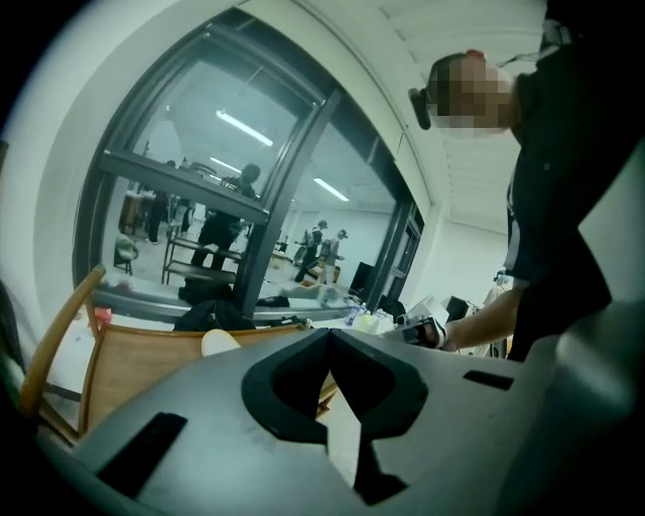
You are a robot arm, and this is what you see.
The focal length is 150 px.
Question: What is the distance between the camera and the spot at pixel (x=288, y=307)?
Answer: 1.24 meters.

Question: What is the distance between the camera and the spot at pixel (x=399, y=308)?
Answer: 2.08 meters.

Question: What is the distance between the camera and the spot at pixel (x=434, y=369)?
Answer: 0.05 meters.

